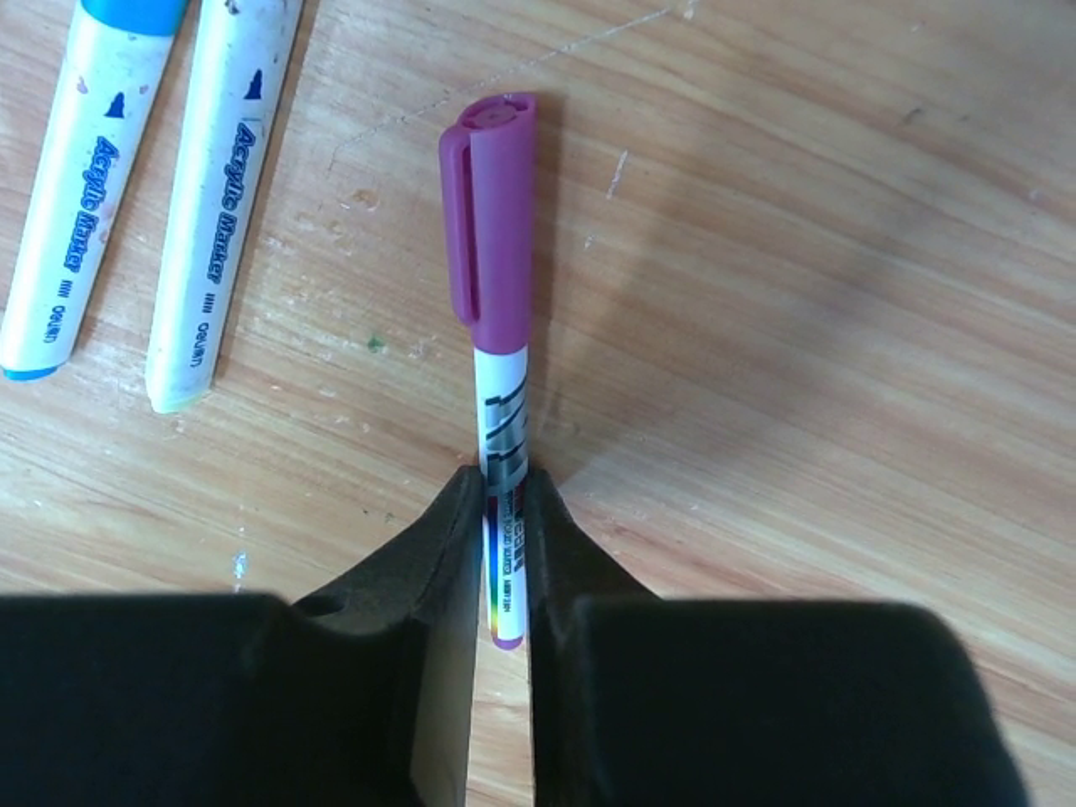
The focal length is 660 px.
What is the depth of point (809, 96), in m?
0.092
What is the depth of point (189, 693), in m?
0.031
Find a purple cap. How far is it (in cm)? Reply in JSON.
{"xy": [488, 152], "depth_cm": 9.7}
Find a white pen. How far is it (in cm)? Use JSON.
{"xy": [244, 34], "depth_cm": 9.1}
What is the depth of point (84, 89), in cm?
9.9
